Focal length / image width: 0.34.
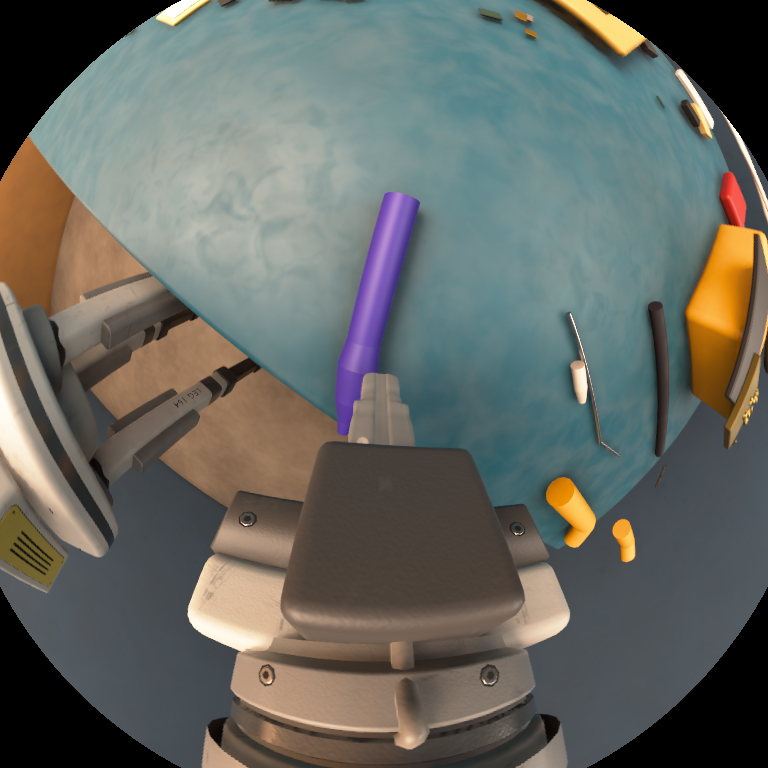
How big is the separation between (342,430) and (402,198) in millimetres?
185

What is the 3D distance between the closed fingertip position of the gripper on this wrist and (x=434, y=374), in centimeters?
7.3

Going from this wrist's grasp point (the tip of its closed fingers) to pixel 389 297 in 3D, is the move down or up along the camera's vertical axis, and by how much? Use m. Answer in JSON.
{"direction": "up", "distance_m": 0.060}

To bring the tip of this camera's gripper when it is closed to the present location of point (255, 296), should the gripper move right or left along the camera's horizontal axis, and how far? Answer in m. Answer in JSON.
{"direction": "left", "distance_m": 0.103}

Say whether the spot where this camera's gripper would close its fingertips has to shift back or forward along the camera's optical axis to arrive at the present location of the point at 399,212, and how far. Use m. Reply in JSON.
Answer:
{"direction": "back", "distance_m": 0.023}

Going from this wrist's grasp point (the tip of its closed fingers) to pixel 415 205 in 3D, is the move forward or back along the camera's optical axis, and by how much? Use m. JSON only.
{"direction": "back", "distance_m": 0.022}

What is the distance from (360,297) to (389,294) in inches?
0.79

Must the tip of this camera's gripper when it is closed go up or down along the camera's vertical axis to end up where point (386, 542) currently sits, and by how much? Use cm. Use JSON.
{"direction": "down", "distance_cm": 2.0}

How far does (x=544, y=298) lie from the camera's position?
195 mm

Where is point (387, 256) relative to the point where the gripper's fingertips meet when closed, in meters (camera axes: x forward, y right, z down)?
(-0.011, 0.005, -0.084)

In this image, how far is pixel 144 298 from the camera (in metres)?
0.225

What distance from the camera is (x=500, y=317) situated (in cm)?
20.3

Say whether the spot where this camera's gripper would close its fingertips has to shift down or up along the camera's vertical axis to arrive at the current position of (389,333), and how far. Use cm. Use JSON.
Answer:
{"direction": "up", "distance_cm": 4.1}

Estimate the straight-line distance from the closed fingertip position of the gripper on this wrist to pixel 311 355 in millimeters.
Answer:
78

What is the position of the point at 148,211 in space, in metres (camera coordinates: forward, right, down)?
(0.140, -0.231, -0.169)

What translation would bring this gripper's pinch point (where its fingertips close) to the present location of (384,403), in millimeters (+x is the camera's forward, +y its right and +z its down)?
(-38, 3, 9)

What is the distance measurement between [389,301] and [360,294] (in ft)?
0.068

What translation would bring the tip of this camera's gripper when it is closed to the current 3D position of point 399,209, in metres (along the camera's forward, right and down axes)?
(-0.024, 0.013, -0.115)

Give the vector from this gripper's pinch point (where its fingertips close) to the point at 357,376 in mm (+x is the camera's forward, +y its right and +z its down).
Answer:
(20, -17, -6)

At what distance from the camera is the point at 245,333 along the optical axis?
0.202m
